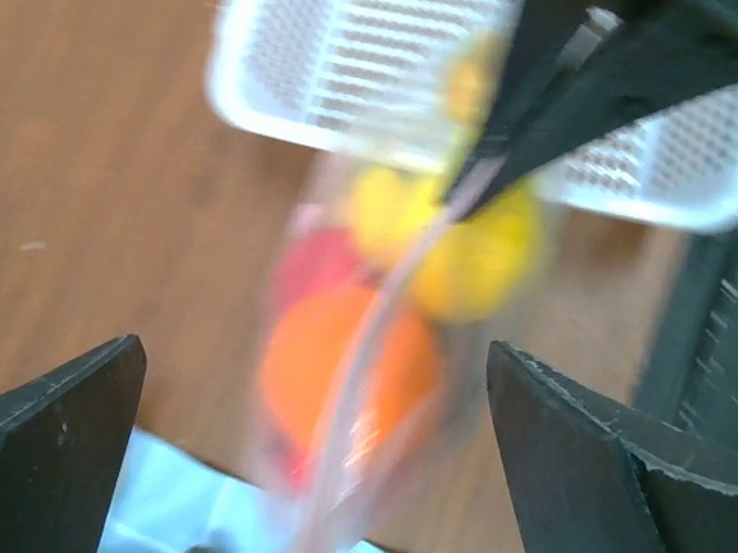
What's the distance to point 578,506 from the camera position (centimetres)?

The image puts point 578,506 at a depth of 9.5 cm.

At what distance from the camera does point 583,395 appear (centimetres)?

The z-distance from the camera to point 583,395 is 10.8 cm.

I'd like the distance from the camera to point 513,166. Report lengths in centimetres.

The estimated depth of point 513,166 from the camera is 17.2 cm.

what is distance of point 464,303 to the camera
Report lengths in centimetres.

Relative to the camera, point 464,303 sits at a depth of 24.1 cm.

